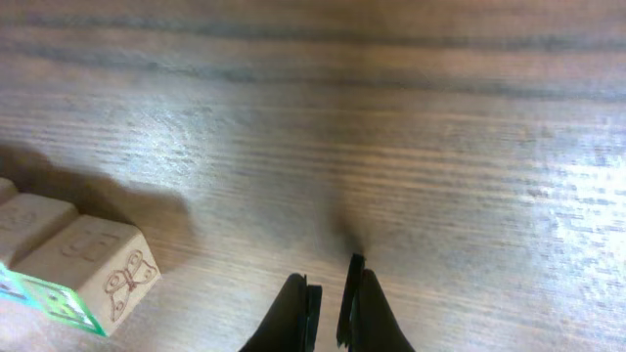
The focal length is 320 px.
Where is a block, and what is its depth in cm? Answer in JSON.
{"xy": [90, 274], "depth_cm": 10.6}
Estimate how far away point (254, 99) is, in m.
0.08
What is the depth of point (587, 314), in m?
0.09
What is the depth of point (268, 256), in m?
0.11
